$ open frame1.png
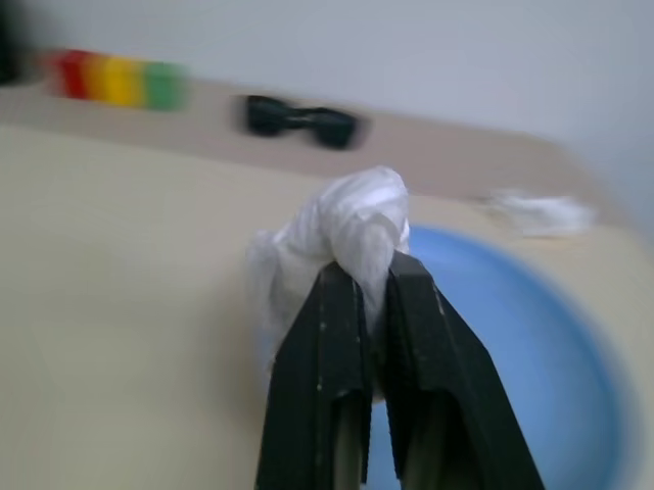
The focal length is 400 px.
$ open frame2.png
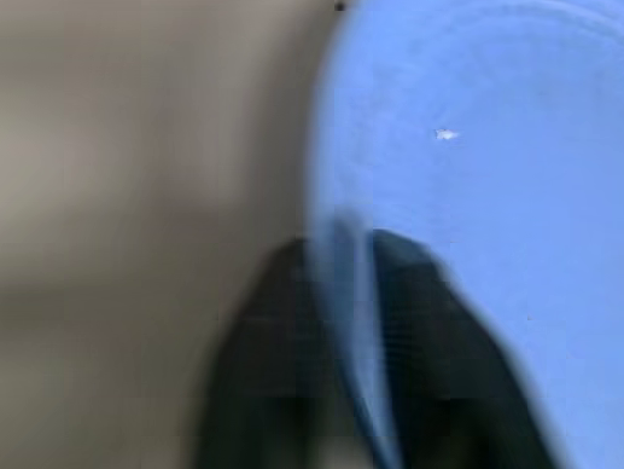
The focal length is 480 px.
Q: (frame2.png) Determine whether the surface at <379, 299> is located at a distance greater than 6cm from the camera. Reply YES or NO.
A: YES
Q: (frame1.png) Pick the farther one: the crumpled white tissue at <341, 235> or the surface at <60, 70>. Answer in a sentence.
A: For the crumpled white tissue at <341, 235> versus the surface at <60, 70>, the deeper object is the surface at <60, 70>.
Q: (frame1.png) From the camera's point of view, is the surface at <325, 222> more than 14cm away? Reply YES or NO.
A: NO
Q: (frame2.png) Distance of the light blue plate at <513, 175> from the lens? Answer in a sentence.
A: The light blue plate at <513, 175> appears at a camera distance of 13cm.
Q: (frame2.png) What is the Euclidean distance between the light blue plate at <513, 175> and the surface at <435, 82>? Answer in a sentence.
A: The light blue plate at <513, 175> and the surface at <435, 82> are 3cm apart.
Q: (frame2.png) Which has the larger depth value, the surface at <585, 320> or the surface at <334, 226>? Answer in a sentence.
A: Between the surface at <585, 320> and the surface at <334, 226>, the one lying at greater depth is the surface at <585, 320>.
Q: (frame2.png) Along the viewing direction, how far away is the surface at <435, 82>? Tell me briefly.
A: The camera is separated from the surface at <435, 82> by 13cm.
